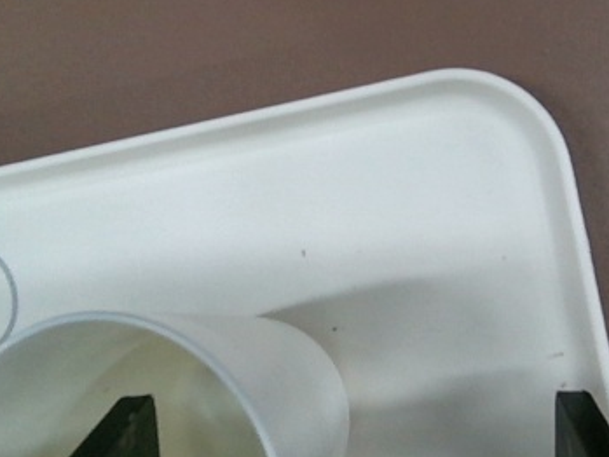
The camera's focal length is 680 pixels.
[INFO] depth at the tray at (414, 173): 7.9 inches
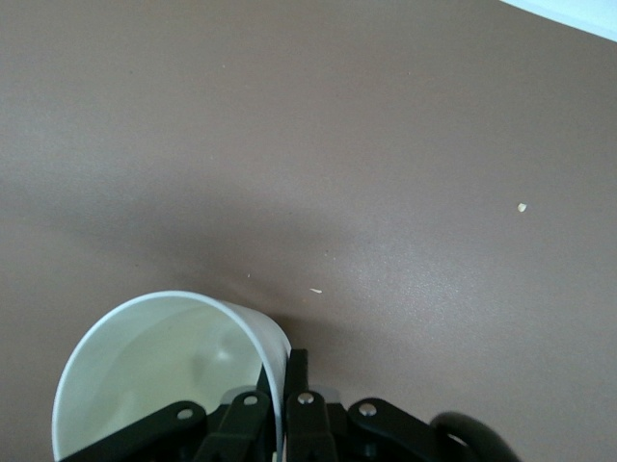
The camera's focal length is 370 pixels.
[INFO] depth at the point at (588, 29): 8.6 inches
